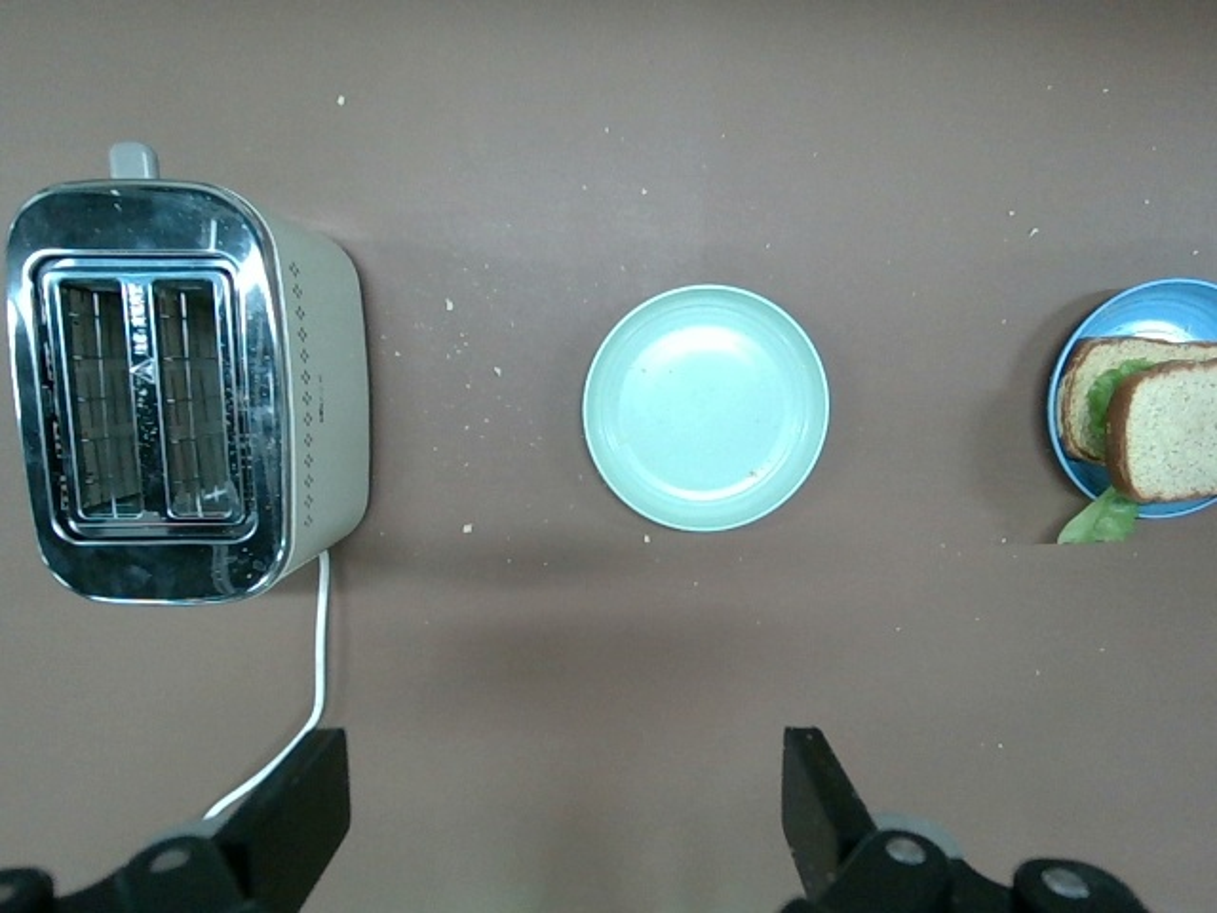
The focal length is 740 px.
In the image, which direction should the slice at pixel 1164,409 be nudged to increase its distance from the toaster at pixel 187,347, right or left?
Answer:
right
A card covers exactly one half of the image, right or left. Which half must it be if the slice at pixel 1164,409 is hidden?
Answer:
right
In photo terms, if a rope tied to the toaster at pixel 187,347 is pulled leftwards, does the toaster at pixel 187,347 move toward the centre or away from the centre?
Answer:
away from the centre
